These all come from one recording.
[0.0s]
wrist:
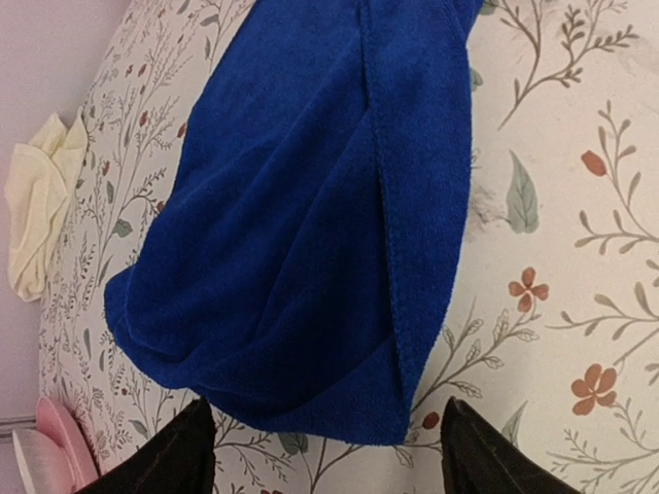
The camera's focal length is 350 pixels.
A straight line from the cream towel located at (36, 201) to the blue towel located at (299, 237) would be 0.412 meters long.
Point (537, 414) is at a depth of 0.102 meters.
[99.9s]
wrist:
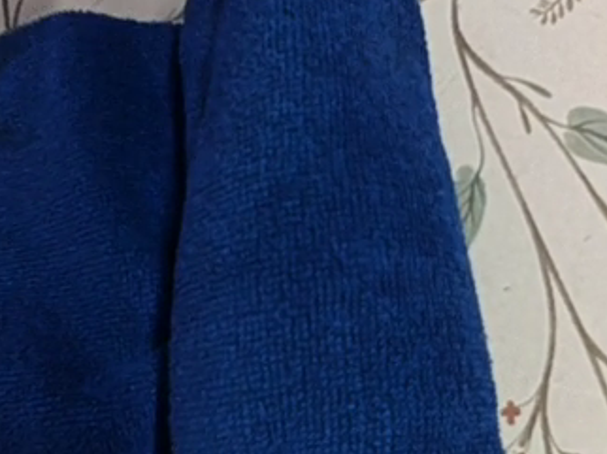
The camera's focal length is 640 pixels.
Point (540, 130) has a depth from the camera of 0.138 meters.
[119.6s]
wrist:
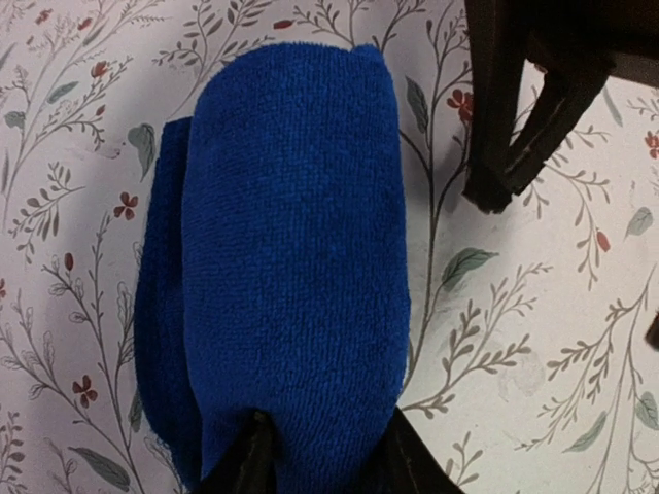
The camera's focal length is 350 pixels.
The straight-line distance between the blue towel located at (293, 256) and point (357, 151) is 0.028 meters.
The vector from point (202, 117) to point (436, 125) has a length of 0.096 meters.
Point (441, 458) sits 0.114 meters from the camera.
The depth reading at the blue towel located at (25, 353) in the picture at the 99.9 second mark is 0.112 meters.
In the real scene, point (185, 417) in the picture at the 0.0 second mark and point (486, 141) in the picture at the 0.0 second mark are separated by 0.139 meters, point to point.
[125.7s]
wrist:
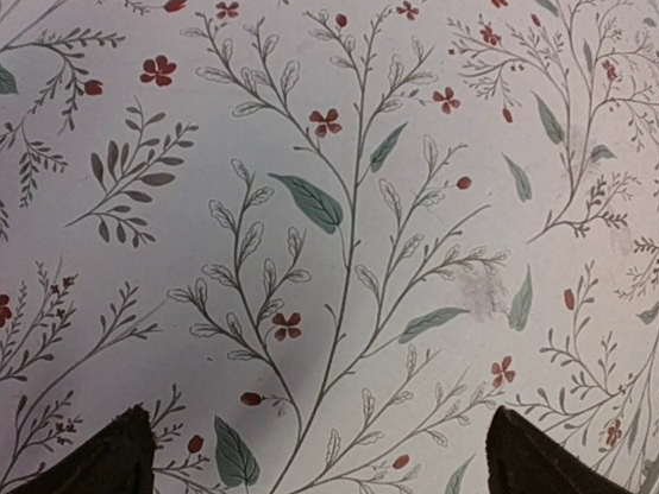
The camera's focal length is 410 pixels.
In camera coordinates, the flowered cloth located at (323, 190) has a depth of 0.166 meters.
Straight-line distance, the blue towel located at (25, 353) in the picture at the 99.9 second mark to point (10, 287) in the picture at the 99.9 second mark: 0.014 meters.
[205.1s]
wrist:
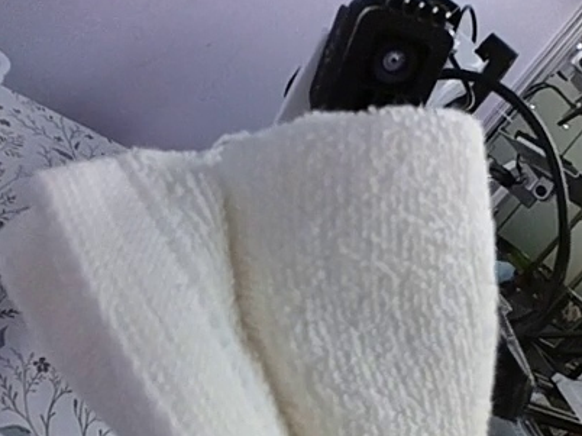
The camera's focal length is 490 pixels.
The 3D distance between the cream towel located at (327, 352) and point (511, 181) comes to 0.975 meters.
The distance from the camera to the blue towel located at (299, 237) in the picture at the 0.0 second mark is 0.153 meters.
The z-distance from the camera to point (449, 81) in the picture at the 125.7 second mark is 0.184 meters.
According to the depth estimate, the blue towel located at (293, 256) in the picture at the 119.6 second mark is 0.073 meters from the camera.
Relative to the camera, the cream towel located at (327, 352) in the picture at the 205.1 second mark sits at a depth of 0.059 meters.
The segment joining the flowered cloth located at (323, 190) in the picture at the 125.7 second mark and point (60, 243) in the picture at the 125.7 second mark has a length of 0.113 meters.
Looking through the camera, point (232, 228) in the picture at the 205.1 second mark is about 0.063 meters away.
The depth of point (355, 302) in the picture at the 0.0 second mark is 0.140 meters.
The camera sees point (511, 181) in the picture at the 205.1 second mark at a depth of 0.924 meters.
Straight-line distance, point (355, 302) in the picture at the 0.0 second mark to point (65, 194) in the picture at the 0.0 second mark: 0.401 meters.
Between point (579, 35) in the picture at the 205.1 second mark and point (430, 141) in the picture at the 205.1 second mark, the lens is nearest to point (430, 141) in the picture at the 205.1 second mark.
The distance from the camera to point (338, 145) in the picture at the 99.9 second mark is 0.091 meters.
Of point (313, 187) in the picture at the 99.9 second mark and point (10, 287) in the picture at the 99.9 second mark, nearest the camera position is point (313, 187) in the picture at the 99.9 second mark.
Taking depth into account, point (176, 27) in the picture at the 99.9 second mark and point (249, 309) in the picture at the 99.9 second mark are 0.076 meters apart.
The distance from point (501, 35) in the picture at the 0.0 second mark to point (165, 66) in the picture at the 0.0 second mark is 0.272 meters.
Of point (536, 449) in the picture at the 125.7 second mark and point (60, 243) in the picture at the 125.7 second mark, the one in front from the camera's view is point (536, 449) in the picture at the 125.7 second mark.
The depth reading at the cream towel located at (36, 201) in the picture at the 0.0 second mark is 0.344 meters.
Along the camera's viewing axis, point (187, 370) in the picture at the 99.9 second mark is 0.092 meters out.
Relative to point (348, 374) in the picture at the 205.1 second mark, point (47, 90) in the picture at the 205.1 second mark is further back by 0.639 meters.
